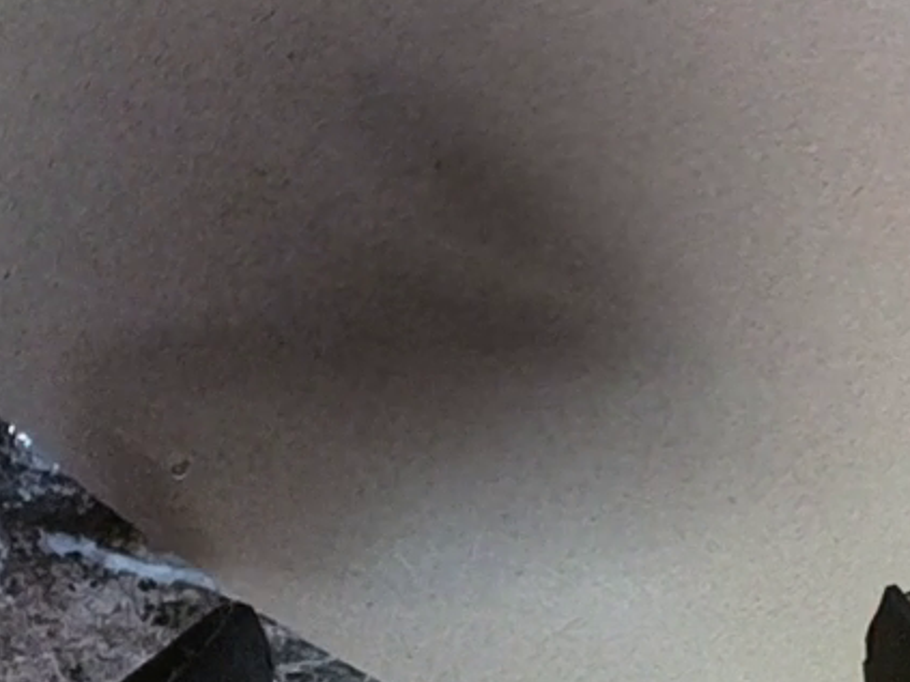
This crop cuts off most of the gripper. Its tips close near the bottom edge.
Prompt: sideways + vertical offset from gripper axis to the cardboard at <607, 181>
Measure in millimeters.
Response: right 7 millimeters, up 47 millimeters

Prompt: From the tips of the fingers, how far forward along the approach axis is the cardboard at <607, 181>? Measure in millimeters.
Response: 62 millimeters

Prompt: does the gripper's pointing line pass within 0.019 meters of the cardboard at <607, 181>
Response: nope

